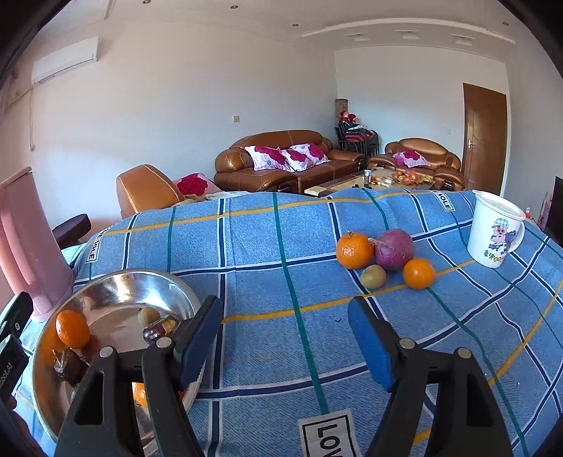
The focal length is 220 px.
**Is the small orange @ (x=418, y=273) less than 0.4m from the camera?**
Yes

**dist the blue checked cloth @ (x=264, y=246) to the small orange @ (x=418, y=273)? Report lengths in metres. Answer in a sentence.**
distance from the blue checked cloth @ (x=264, y=246) to the small orange @ (x=418, y=273) is roughly 0.191m

**What depth would a depth sensor at the camera report for the blue checked cloth @ (x=264, y=246)? Report lengths in metres. Answer in a sentence.**
The blue checked cloth @ (x=264, y=246) lies at roughly 0.280m from the camera.

**How far into the scene is pixel (x=182, y=274), counting from the camera? Report lengths in metres. Answer in a sentence.**
From the viewpoint of this photo, pixel (x=182, y=274) is 0.254m away.

